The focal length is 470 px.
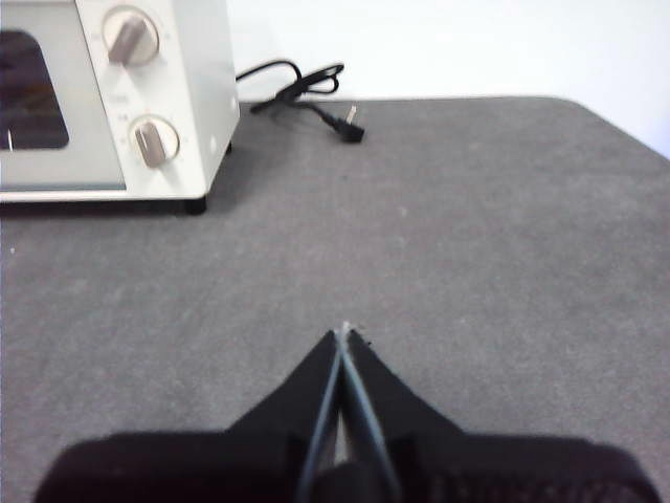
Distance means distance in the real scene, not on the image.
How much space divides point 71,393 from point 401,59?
61.5 centimetres

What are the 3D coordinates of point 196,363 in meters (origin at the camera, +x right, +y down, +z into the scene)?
(-0.087, 0.066, 0.278)

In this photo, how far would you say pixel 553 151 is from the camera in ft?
1.835

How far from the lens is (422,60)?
701mm

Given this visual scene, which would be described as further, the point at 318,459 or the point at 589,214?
the point at 589,214

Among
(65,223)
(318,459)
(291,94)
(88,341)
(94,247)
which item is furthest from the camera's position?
(291,94)

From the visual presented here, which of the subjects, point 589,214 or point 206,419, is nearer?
point 206,419

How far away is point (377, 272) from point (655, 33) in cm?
63.7

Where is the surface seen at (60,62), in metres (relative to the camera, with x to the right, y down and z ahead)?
(-0.199, -0.132, 0.332)

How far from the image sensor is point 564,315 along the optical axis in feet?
1.039

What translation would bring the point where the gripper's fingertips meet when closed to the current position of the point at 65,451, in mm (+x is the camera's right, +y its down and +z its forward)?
(-135, 72, 96)

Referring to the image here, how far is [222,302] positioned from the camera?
1.067ft

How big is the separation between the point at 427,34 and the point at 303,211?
0.400 metres

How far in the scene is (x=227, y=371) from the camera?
27.3cm

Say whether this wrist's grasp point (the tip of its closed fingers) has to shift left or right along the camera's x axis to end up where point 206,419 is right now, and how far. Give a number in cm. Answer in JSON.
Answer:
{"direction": "left", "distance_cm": 7.1}

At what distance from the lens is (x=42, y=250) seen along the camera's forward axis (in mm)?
374

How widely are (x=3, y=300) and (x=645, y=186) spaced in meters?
0.572

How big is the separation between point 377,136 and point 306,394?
53.6 centimetres

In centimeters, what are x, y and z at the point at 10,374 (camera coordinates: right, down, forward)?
(-19.0, 7.1, 26.9)

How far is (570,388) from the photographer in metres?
0.266

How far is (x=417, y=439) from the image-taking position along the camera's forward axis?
6.0 centimetres

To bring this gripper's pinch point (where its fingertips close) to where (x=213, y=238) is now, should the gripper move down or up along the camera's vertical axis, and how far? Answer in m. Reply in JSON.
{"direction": "up", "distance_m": 0.036}

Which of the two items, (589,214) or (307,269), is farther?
(589,214)

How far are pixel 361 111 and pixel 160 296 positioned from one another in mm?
448

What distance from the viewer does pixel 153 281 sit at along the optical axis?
1.127 feet

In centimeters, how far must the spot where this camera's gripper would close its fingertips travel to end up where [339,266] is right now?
22.8

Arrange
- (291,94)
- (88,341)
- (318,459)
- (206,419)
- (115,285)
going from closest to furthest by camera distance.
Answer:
(318,459), (206,419), (88,341), (115,285), (291,94)
